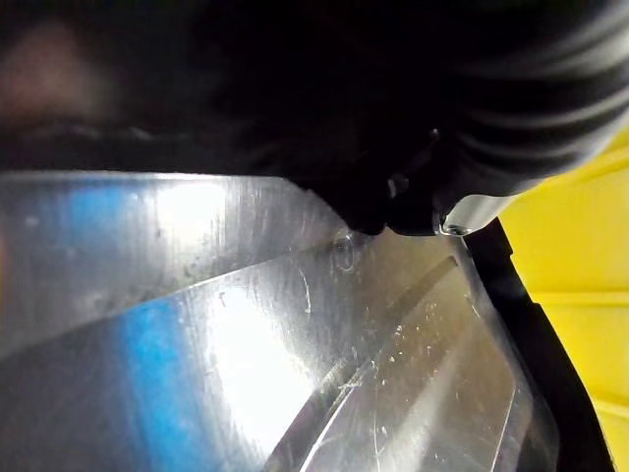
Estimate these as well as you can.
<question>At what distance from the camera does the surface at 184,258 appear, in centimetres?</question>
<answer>6.9</answer>
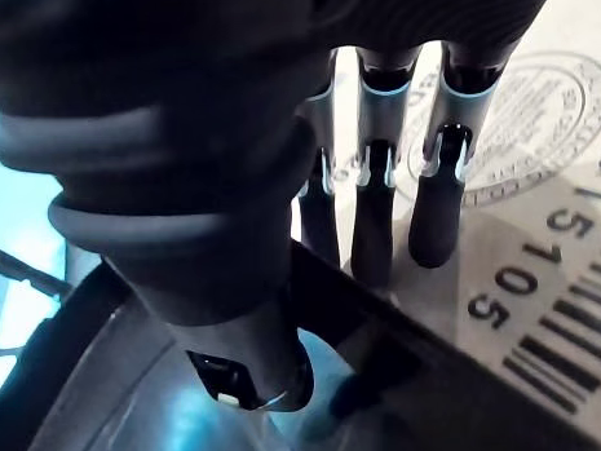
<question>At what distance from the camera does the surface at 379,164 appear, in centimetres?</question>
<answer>11.9</answer>
